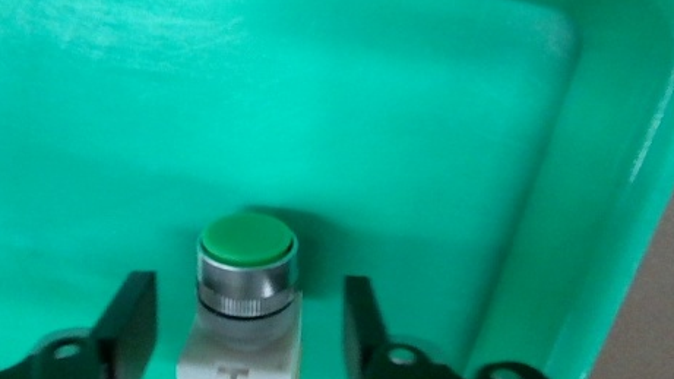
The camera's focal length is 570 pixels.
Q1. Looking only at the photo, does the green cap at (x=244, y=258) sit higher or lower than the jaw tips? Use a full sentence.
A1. The green cap at (x=244, y=258) is higher in the photo.

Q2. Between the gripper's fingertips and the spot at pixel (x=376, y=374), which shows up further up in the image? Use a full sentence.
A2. In the image, the gripper's fingertips appear further up.

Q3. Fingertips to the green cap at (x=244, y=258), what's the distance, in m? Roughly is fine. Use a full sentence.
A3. The green cap at (x=244, y=258) is located 0.03m from the end effector's fingertips.

